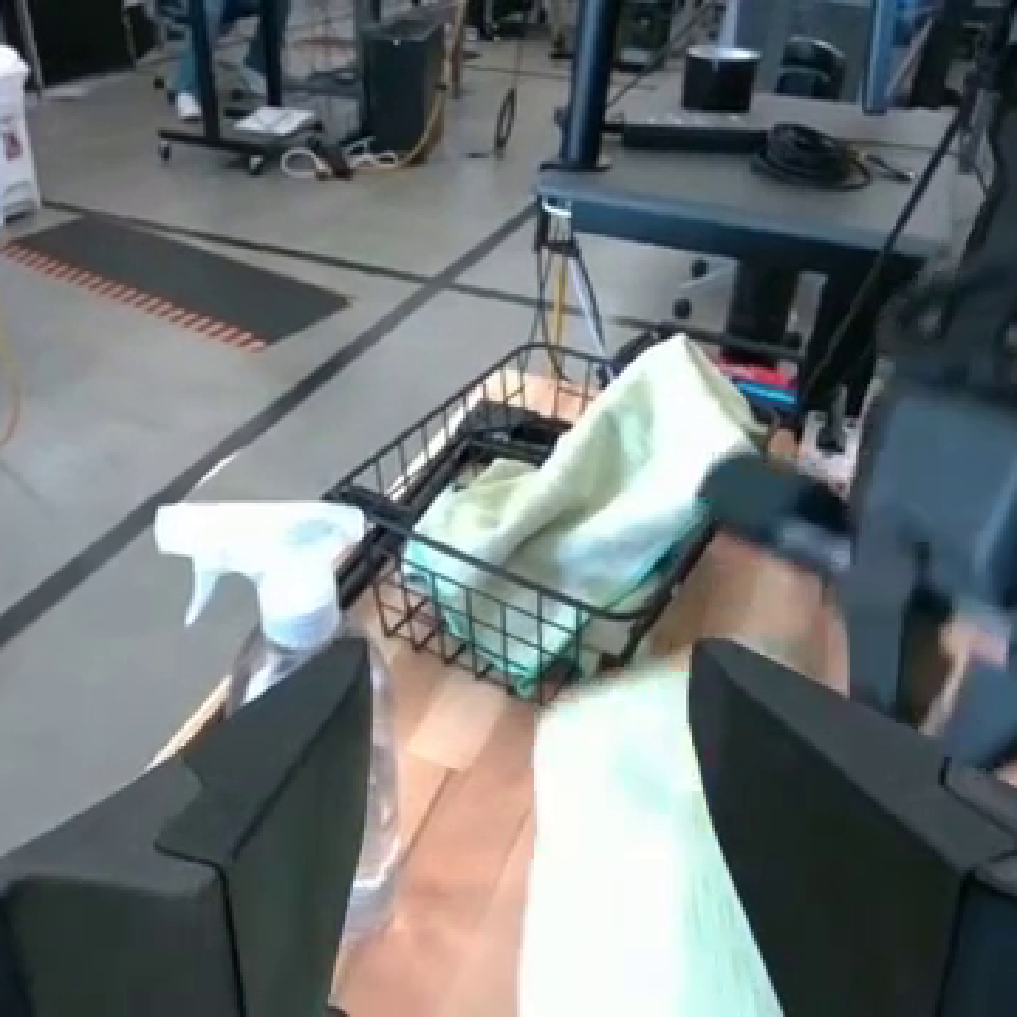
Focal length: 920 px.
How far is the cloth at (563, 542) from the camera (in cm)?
61.9
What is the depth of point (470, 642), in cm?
63.3
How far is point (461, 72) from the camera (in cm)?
581.1
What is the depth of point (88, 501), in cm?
223.3
